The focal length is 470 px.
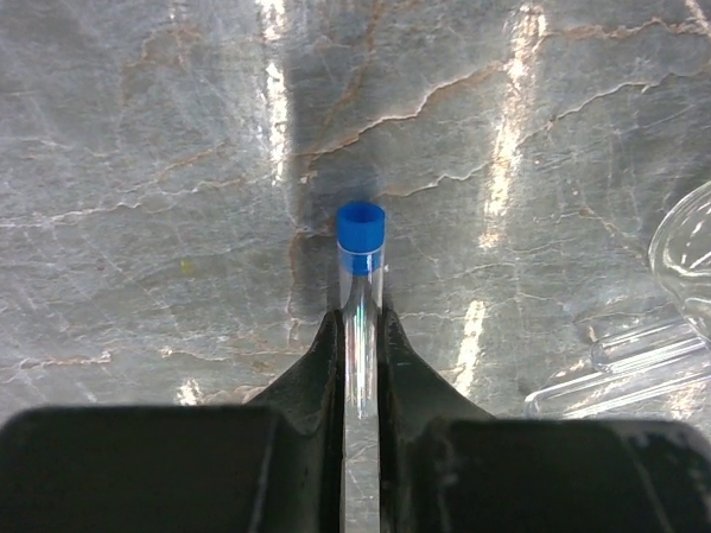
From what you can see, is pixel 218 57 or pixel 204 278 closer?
pixel 218 57

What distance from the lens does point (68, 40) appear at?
10.5cm

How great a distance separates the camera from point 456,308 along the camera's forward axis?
14.9cm

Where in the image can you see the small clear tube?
(361, 245)

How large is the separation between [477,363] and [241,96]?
11.6 cm

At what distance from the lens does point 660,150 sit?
0.382 feet

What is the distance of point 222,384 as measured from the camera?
0.173 meters

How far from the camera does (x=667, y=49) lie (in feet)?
0.337

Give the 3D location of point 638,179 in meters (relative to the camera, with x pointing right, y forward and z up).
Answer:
(0.076, 0.122, 0.023)

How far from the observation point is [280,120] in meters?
0.115

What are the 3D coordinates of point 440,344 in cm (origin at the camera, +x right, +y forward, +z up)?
(2.9, 15.9, -2.7)

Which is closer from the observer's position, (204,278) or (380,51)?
(380,51)

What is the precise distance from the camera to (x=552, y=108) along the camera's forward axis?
0.364ft

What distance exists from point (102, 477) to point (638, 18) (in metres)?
0.125

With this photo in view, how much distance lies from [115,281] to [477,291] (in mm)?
113

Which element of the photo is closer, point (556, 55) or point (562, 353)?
point (556, 55)

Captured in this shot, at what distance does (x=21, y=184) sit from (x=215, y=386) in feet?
0.295

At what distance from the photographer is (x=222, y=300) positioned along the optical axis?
149 mm
